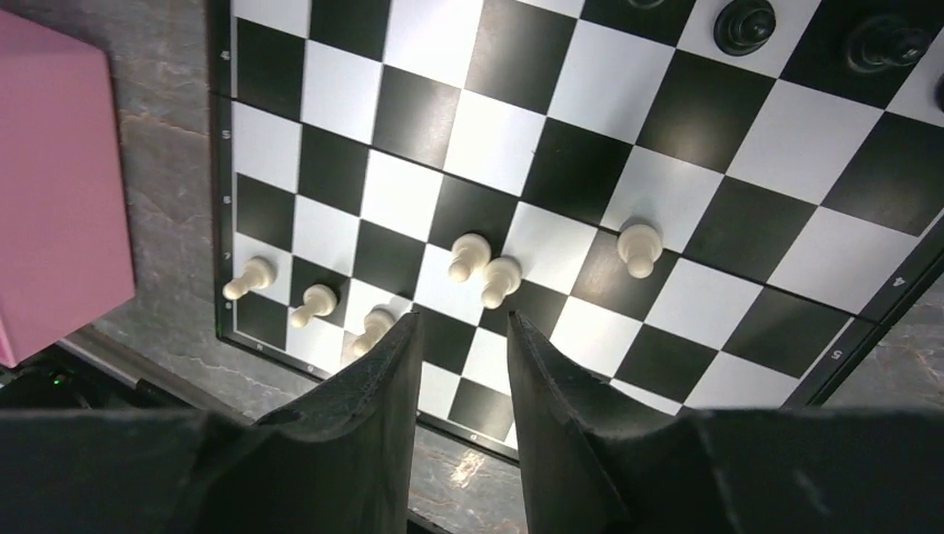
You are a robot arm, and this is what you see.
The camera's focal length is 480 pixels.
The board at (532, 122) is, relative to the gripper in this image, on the right.
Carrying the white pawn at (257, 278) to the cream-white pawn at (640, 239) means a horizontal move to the right in the frame.
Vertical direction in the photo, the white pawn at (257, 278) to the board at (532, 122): up.
